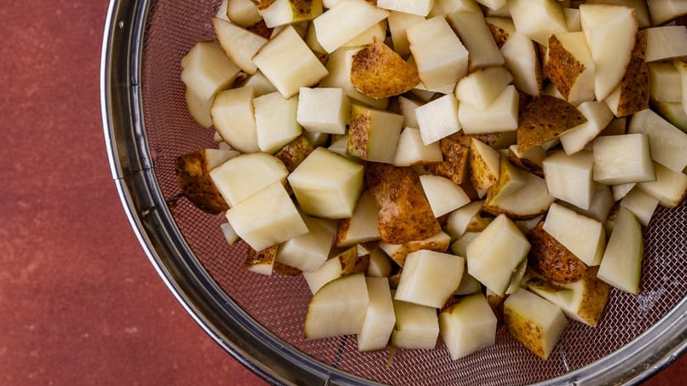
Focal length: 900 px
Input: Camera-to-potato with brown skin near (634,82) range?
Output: about 11.4 inches
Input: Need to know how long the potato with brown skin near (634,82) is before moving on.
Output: about 1.1 inches
